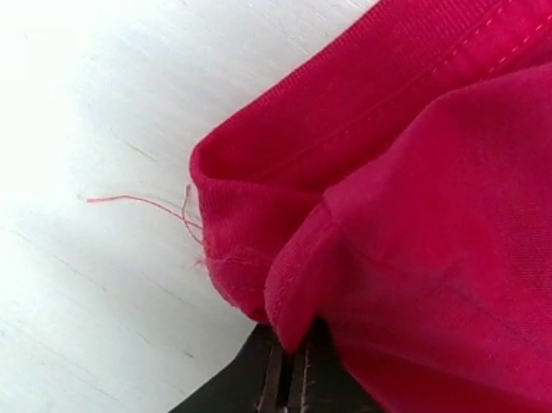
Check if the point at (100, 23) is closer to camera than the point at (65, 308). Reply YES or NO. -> YES.
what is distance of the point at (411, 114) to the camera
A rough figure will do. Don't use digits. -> One hundred twenty-four millimetres.
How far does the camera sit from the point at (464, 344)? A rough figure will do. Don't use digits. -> One hundred twenty-seven millimetres.
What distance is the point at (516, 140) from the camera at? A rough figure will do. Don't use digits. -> One hundred sixteen millimetres.
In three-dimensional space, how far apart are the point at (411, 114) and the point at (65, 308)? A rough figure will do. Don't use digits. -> One hundred thirteen millimetres.
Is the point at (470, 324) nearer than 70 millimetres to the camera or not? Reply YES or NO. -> NO.
